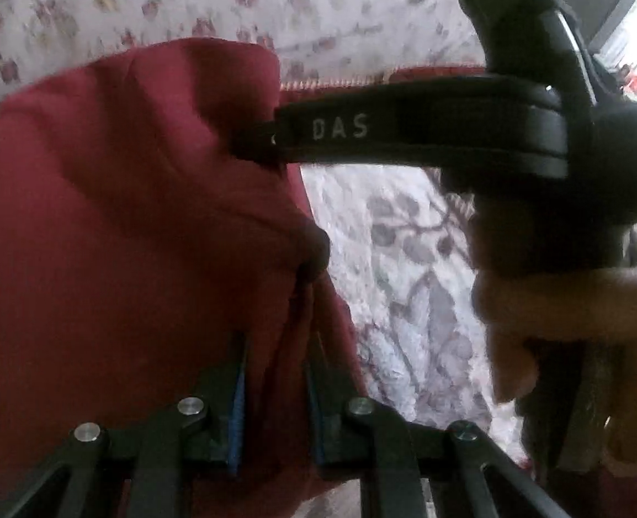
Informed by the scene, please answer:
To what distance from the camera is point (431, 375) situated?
20.0cm

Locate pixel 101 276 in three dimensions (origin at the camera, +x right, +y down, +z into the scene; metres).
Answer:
(-0.084, 0.008, 0.113)

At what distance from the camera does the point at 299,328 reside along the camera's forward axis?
0.116 m

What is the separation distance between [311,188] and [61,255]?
0.630ft

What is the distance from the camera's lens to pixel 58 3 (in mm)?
167

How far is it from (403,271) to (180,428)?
0.198 m

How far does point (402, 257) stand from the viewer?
0.815ft

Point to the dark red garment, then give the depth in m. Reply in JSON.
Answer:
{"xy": [126, 241], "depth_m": 0.123}

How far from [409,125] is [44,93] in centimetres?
20.4

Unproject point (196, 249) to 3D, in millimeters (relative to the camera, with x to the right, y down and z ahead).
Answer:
(-47, -3, 125)

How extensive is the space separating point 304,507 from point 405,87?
0.176 m

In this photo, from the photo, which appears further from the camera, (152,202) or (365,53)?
(365,53)

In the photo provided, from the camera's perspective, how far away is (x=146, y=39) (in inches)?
9.34

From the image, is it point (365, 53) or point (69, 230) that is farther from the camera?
point (365, 53)

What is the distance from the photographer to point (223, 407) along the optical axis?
0.260 ft

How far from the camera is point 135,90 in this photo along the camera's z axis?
0.141 meters

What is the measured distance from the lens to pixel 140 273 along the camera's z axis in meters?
0.119

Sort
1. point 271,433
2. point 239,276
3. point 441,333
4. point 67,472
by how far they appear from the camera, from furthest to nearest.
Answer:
point 441,333
point 239,276
point 271,433
point 67,472
